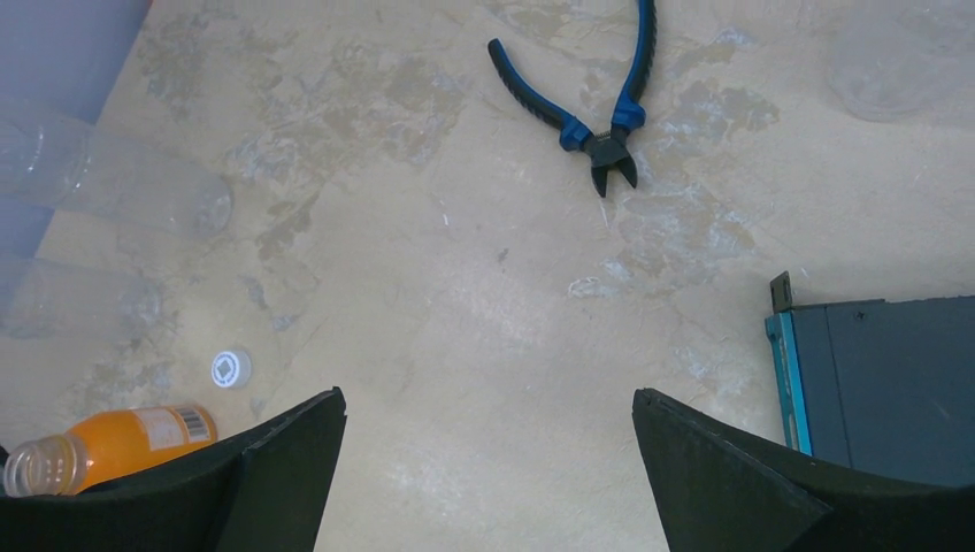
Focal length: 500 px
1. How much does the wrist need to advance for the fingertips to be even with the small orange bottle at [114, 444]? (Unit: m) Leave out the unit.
0.093
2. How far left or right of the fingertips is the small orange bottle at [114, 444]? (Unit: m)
left: 0.255
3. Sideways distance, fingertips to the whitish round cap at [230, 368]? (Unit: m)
left: 0.212
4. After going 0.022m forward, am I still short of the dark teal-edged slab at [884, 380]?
Yep.
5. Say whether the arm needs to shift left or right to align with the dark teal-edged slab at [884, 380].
right
